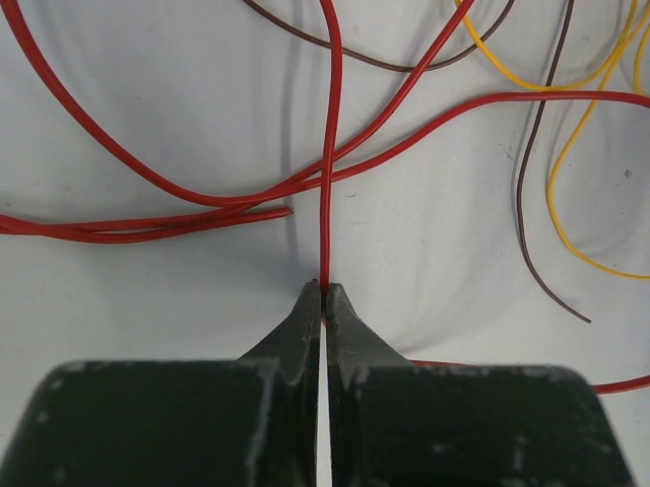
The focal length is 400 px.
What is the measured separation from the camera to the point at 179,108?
0.122 metres

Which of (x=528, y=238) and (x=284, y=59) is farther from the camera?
(x=528, y=238)

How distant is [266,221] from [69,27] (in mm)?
78

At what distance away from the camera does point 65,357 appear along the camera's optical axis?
0.132 m

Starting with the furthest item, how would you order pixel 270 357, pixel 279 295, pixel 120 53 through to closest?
1. pixel 279 295
2. pixel 120 53
3. pixel 270 357

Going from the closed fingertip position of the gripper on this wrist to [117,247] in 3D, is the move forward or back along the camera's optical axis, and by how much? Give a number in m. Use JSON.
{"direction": "back", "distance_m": 0.022}

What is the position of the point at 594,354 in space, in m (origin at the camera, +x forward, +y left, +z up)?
(0.216, -0.146, -0.059)

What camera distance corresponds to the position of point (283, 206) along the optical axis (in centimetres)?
14.1

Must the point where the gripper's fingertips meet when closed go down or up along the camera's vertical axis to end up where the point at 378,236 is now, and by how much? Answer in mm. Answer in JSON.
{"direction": "up", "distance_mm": 22}

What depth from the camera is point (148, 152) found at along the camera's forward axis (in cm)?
12.3

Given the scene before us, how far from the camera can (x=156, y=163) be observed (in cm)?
12.5

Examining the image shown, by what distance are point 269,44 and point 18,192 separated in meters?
0.087

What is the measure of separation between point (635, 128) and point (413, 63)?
0.383 feet

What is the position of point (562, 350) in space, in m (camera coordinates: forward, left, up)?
(0.207, -0.123, -0.055)

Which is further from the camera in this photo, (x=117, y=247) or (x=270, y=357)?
(x=117, y=247)

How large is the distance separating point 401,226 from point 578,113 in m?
0.092

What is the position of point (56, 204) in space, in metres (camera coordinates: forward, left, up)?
(0.119, 0.083, 0.013)

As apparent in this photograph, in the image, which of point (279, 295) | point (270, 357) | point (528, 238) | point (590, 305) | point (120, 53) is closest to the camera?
point (270, 357)

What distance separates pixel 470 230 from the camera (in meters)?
0.167

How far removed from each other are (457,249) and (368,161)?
0.187 ft

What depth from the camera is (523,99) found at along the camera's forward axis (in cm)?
15.5

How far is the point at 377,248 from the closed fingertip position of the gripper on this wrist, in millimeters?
28

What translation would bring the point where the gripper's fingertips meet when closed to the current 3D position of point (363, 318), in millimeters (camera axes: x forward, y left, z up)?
(14, -16, -12)

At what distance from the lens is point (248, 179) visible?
0.440 feet

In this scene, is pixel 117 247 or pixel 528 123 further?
pixel 528 123

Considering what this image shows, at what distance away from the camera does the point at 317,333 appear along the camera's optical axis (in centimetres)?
9.7

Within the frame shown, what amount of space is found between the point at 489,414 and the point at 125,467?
0.028 m
